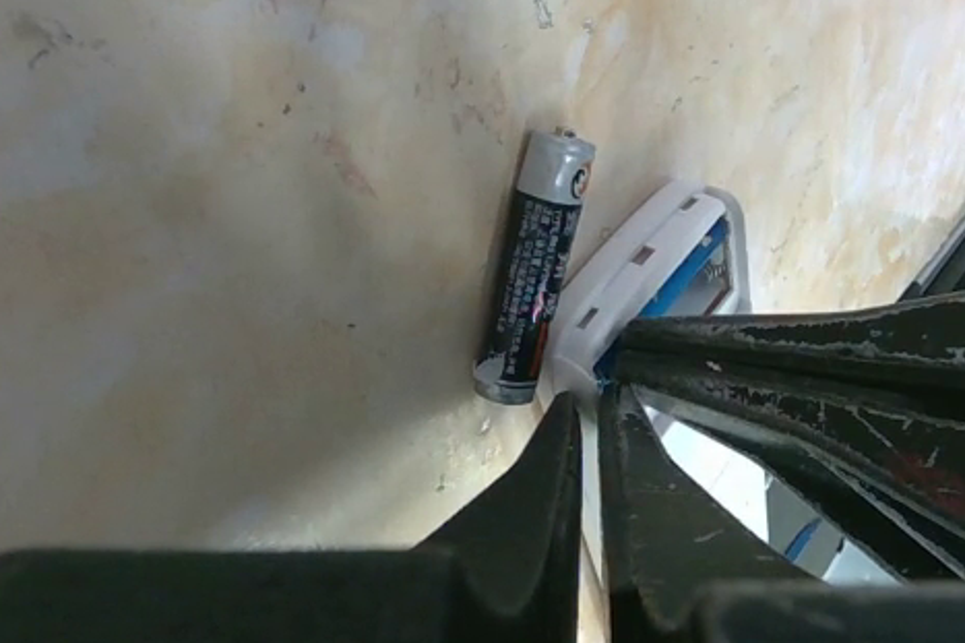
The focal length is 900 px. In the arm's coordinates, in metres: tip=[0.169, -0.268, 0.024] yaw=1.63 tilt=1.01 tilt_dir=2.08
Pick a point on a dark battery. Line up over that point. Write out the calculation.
Dark battery: pixel (558, 156)
Spot straight below the gripper: (526, 379)
Error right in the image ≈ -0.001 m
Error up in the image ≈ 0.043 m
Image right, in the arm's axes = (cos(yaw), sin(yaw)) = (cos(1.63), sin(1.63)) = (-0.059, 0.998)
Image up, in the arm's axes = (-sin(yaw), cos(yaw)) = (-0.998, -0.059)
Move = error right · image right + error up · image up = -0.001 · (-0.059, 0.998) + 0.043 · (-0.998, -0.059) = (-0.043, -0.004) m
Goal = tip + move = (0.169, -0.268) + (-0.043, -0.004) = (0.126, -0.272) m
Length of the move = √((-0.043)² + (-0.004)²) = 0.043 m
Lined up to begin with (within 0.02 m)? 0.043 ≥ 0.02, so no
